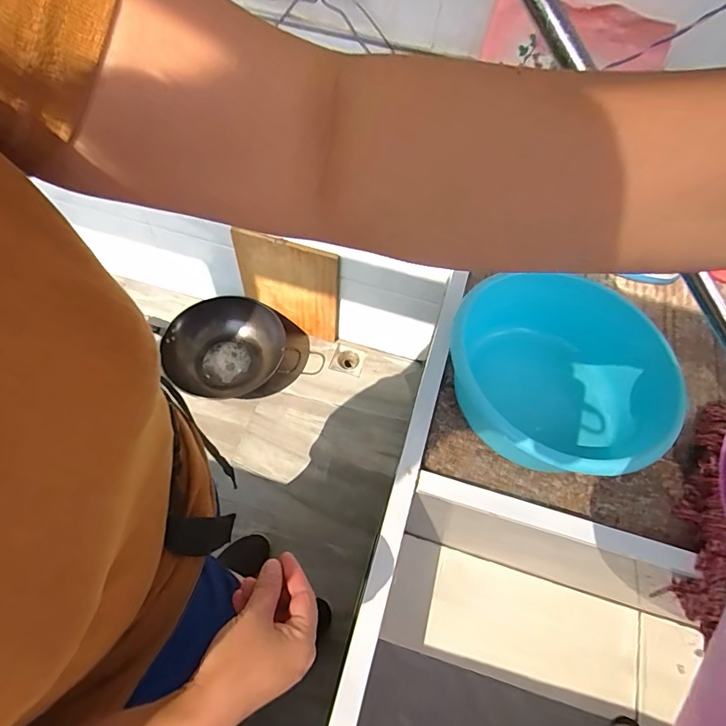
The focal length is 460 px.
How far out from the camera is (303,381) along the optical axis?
4.731 ft

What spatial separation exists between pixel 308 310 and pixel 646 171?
1305 millimetres

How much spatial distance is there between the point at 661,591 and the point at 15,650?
72.1 centimetres

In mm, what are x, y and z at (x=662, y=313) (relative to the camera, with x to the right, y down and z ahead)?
(498, -83, 766)

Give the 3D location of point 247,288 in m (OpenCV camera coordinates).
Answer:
(-0.360, -0.230, 1.428)

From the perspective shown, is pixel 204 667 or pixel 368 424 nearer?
pixel 204 667

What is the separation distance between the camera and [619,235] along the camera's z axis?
6.55 inches

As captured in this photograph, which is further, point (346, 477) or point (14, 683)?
point (346, 477)

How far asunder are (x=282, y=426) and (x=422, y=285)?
573 mm

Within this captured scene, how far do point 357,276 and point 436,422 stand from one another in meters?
0.698

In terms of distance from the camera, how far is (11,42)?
0.145m

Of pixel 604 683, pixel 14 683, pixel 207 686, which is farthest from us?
pixel 604 683

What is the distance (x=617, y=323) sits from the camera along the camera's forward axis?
0.636 meters

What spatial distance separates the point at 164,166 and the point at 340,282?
1.098 meters

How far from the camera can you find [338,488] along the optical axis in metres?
1.278

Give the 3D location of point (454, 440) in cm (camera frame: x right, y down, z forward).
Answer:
(12.3, 10.4, 61.7)

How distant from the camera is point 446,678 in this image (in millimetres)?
665

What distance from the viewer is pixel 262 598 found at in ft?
1.180

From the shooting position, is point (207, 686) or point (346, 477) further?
point (346, 477)

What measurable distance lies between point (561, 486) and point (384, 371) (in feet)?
3.023

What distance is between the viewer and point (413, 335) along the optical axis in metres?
1.410

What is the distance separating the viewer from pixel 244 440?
133.1 cm

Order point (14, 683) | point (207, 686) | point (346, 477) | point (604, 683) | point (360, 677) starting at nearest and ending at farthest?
point (14, 683) → point (207, 686) → point (360, 677) → point (604, 683) → point (346, 477)
